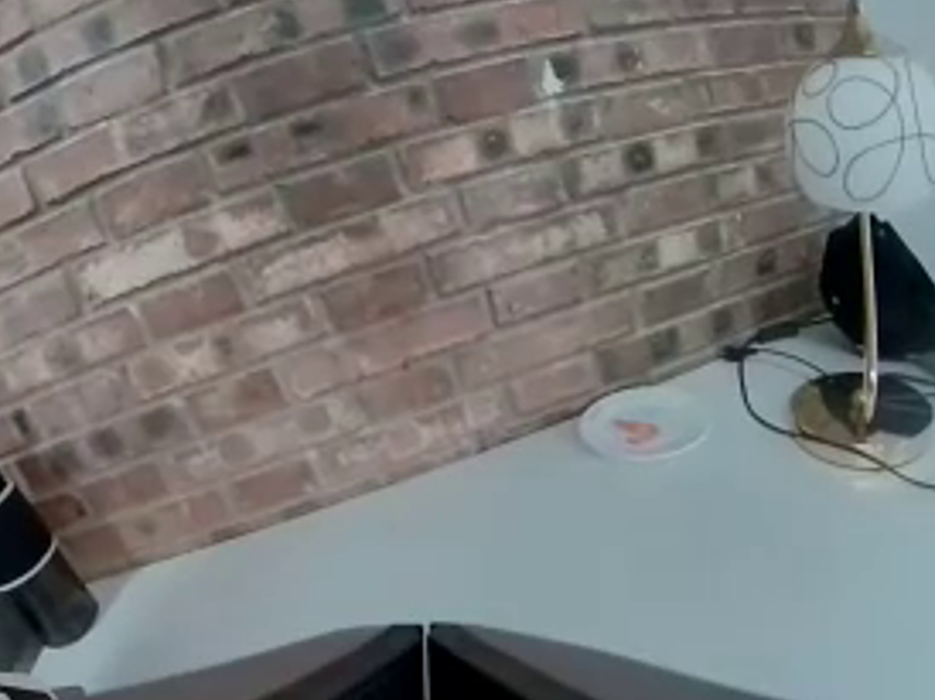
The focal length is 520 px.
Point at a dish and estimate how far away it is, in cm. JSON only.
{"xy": [643, 428], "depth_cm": 57.1}
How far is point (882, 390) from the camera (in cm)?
44.0
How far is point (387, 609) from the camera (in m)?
0.45
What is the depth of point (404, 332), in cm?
56.9
